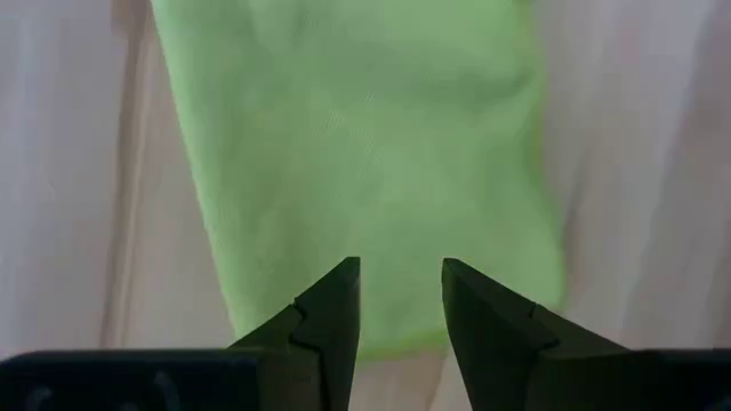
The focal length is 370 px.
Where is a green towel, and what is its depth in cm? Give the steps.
Position in the image: (359, 102)
Opposite edges: (196, 186), (539, 150)
Apparent size = √((539 - 196)² + (186 - 150)²) = 345 px
Physical size ≈ 14.5 cm
Distance = focal length · physical size / apparent size = 370 · 14.5 / 345 = 15.6 cm
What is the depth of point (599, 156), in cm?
16.9
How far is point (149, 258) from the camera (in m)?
0.14
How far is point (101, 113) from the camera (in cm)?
13.3
